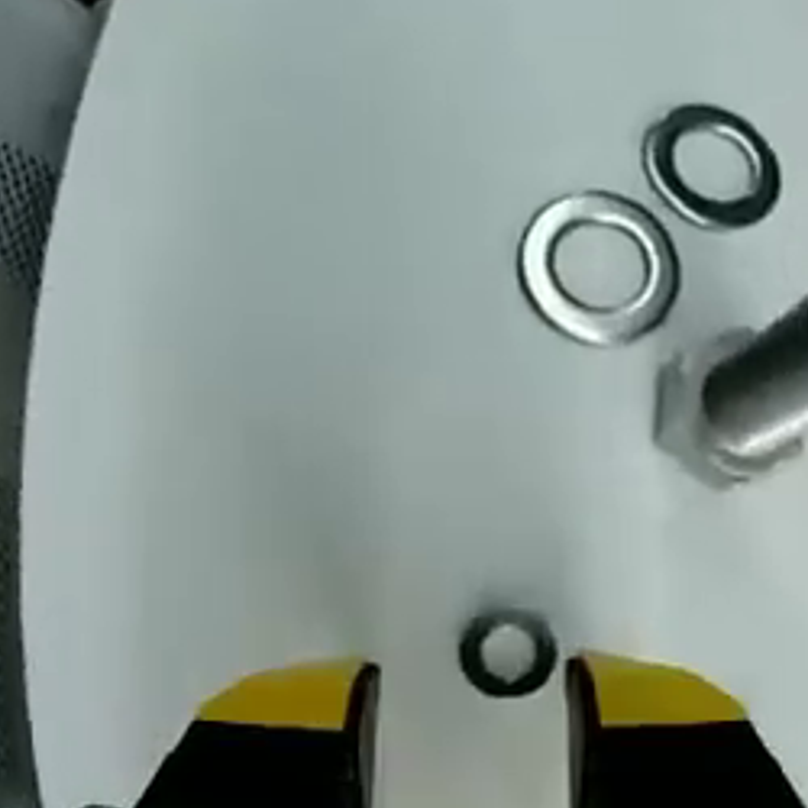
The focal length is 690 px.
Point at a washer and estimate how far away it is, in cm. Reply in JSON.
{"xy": [583, 211], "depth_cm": 15.5}
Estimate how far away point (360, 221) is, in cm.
15.8
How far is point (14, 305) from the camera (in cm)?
18.1
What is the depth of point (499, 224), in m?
0.156
